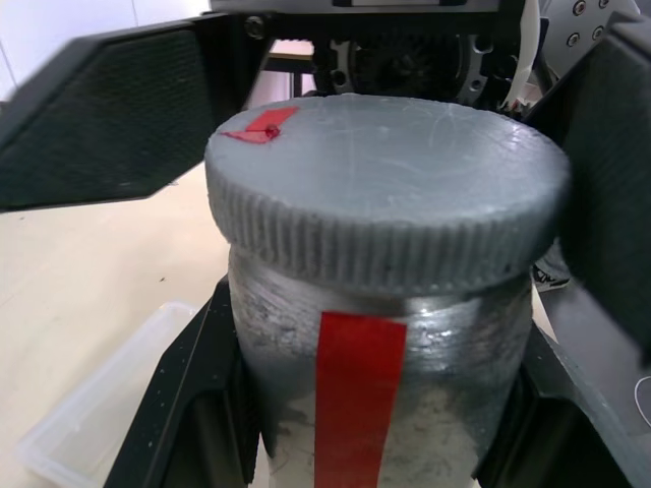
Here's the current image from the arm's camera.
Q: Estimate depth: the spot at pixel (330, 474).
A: The depth is 0.062 metres.
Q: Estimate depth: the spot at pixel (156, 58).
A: The depth is 0.068 metres.
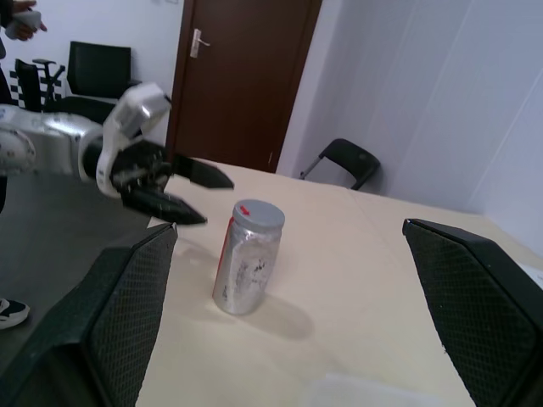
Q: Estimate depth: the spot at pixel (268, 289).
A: The depth is 0.405 metres.
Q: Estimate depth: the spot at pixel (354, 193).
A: The depth is 0.838 metres.
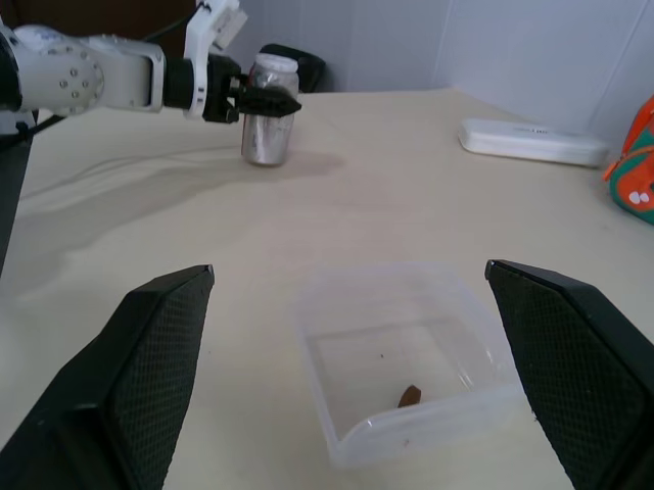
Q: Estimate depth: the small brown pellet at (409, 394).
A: The depth is 0.240 metres.
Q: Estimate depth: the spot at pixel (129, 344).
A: The depth is 0.062 metres.
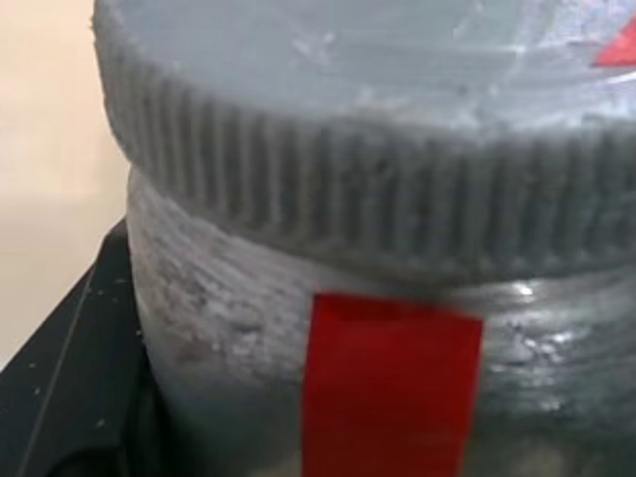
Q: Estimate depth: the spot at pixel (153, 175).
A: The depth is 0.056 metres.
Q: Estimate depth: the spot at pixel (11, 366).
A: The depth is 0.066 metres.
